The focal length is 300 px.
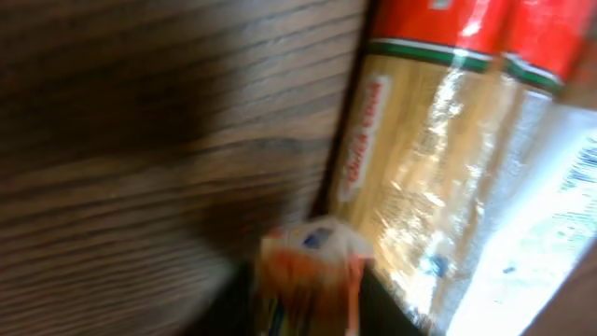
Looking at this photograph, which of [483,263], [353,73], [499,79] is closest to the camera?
[499,79]

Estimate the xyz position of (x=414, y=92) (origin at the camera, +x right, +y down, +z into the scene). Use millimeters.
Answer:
(39, -26, 103)

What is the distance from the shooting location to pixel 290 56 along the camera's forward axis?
4.51 inches

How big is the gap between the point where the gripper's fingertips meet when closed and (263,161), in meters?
0.051

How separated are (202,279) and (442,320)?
0.364 ft

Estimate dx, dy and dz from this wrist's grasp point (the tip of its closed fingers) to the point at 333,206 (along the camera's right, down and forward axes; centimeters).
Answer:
(1.5, -1.8, 3.5)

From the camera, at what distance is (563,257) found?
154 mm

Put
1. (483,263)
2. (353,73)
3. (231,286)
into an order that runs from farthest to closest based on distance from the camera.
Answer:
(483,263) > (353,73) > (231,286)

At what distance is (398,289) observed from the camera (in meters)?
0.124

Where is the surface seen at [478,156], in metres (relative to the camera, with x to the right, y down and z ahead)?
(0.065, -0.005, 0.109)

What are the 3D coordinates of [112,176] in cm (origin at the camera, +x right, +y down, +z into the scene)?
(-7.0, 0.3, 11.2)

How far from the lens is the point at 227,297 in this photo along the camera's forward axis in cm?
7.1

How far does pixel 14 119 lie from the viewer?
0.097 metres

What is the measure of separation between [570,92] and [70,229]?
200 millimetres

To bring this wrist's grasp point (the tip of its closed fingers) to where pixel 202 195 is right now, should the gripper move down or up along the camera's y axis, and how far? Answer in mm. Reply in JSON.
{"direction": "up", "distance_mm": 23}

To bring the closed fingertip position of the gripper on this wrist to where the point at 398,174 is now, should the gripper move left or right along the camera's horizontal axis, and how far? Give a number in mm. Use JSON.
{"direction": "right", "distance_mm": 37}

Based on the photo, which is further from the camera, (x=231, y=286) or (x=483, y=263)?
(x=483, y=263)

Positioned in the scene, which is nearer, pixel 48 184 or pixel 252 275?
pixel 252 275

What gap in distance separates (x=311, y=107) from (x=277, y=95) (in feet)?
0.049

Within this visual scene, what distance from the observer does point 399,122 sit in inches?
4.21

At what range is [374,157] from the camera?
0.371ft

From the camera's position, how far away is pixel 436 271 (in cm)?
12.4

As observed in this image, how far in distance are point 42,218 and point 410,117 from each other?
0.455 ft

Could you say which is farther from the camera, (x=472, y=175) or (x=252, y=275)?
(x=472, y=175)

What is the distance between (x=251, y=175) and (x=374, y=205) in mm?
52

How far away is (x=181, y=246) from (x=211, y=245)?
0.013 meters

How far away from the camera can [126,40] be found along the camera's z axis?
0.321ft
